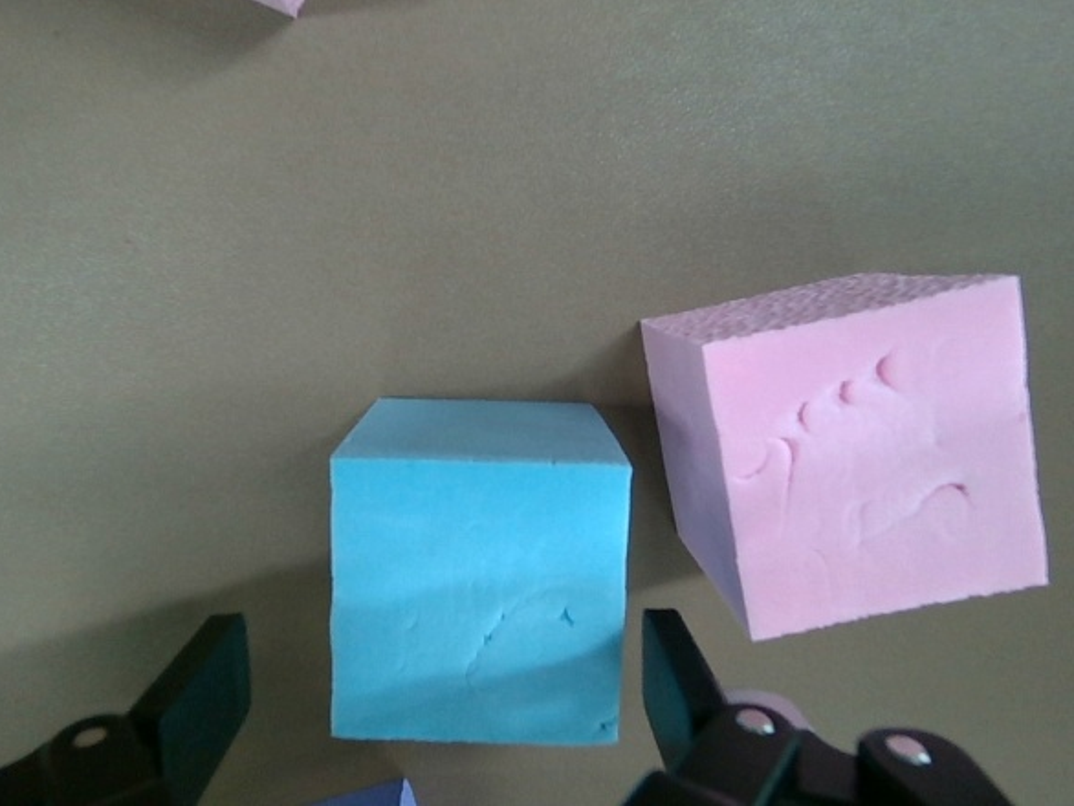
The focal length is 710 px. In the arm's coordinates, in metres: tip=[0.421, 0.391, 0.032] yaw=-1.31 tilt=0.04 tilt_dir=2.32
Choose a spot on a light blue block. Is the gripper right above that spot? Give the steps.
Light blue block: at (475, 572)
Spot straight below the gripper: (445, 627)
Error right in the image ≈ 0.008 m
Error up in the image ≈ 0.023 m
Image right, in the arm's axes = (cos(yaw), sin(yaw)) = (cos(-1.31), sin(-1.31)) = (0.258, -0.966)
Image up, in the arm's axes = (-sin(yaw), cos(yaw)) = (0.966, 0.258)
Move = error right * image right + error up * image up = 0.008 * (0.258, -0.966) + 0.023 * (0.966, 0.258) = (0.024, -0.002) m
New position = tip + move = (0.421, 0.391) + (0.024, -0.002) = (0.445, 0.389) m
Distance to move = sqrt(0.024^2 + (-0.002)^2) = 0.024 m
Lined up (within 0.02 m)? 0.024 >= 0.02, so no
